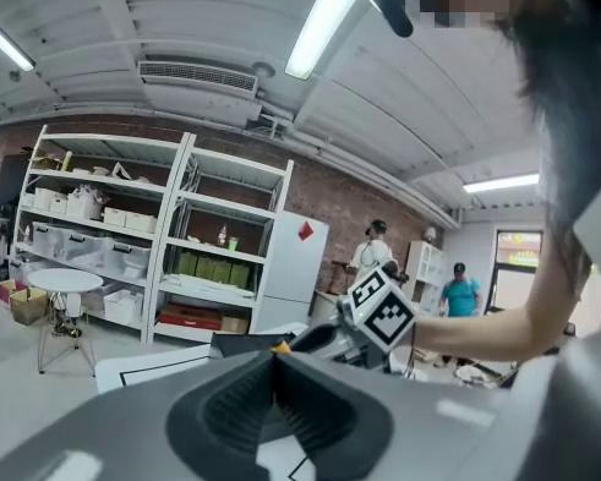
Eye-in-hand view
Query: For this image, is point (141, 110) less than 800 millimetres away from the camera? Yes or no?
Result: No.
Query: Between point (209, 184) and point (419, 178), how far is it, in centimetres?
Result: I'd say 311.1 centimetres.
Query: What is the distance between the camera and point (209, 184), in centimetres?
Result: I'd say 213.0 centimetres.
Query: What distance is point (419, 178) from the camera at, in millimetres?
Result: 2749 millimetres from the camera.
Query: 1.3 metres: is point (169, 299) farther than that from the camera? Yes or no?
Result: Yes.
